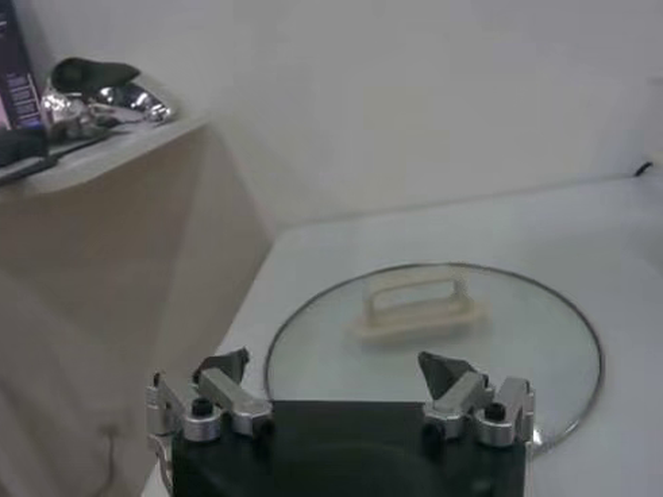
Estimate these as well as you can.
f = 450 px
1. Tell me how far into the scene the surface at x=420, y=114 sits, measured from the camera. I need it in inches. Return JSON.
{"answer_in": 25}
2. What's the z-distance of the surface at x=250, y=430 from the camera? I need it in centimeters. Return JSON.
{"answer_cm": 15}
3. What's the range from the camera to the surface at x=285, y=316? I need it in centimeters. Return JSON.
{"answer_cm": 49}
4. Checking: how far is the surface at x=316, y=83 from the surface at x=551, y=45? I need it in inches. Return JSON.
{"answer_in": 12}
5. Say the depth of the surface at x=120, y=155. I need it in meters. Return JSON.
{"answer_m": 0.45}
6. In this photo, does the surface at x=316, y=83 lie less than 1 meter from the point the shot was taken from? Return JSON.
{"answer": true}
